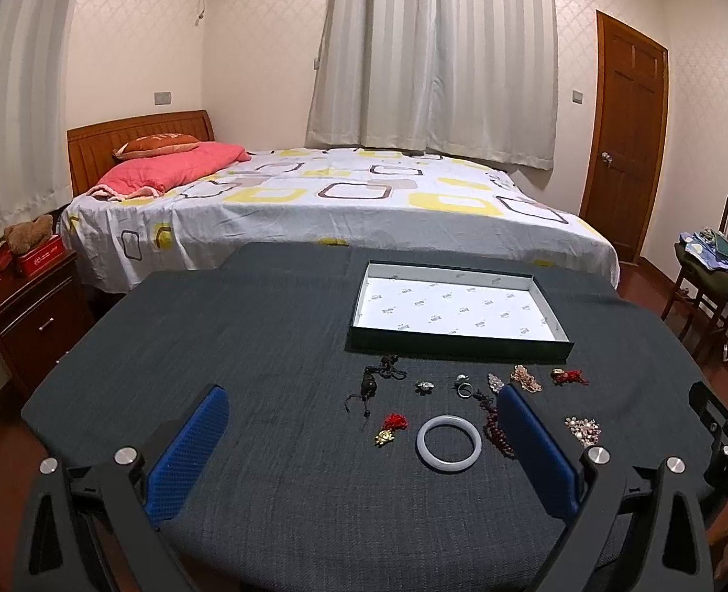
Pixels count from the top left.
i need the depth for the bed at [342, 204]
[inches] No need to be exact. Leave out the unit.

32

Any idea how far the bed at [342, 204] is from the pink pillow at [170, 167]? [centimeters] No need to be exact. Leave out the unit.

89

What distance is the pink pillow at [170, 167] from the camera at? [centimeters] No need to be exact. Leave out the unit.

113

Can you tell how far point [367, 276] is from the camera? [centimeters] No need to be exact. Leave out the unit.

59

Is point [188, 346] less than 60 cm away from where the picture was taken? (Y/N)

Y.

